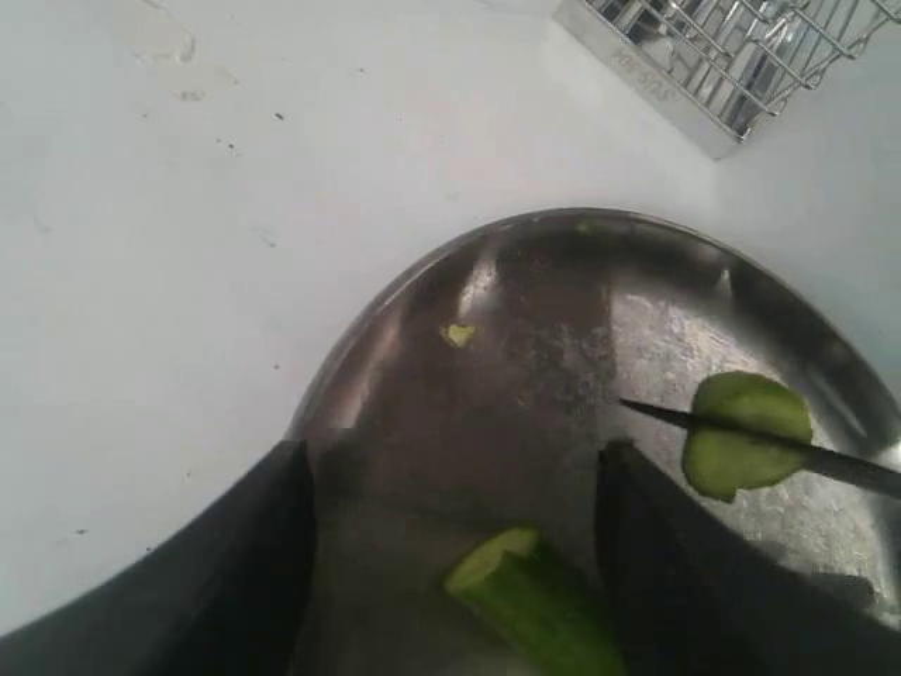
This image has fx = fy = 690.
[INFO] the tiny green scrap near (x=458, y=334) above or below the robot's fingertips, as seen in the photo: above
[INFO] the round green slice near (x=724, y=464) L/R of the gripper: right
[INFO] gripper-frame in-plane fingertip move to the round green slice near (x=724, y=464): right 3.4 inches, down 2.2 inches
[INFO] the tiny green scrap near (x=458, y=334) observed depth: 8.6 inches
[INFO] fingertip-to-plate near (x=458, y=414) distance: 3.5 inches
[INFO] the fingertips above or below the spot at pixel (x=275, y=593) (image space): above
